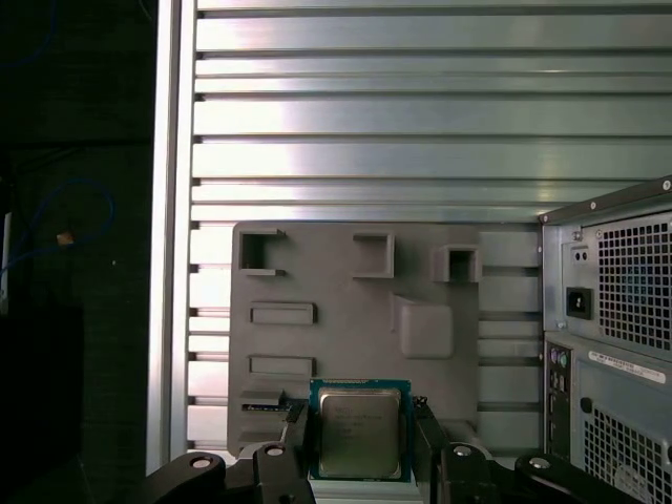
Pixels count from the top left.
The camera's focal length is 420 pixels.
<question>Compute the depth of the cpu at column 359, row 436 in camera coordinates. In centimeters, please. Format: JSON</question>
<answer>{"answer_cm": 15.0}</answer>
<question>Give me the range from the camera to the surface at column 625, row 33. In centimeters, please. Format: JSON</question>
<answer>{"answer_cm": 37.1}</answer>
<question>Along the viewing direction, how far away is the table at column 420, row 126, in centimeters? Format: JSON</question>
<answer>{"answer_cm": 37.6}</answer>
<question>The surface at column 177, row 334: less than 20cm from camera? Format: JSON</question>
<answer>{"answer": false}</answer>
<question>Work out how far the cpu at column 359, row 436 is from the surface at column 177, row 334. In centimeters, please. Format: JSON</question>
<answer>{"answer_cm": 27.3}</answer>
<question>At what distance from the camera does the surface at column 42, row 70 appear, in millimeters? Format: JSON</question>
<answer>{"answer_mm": 1283}</answer>
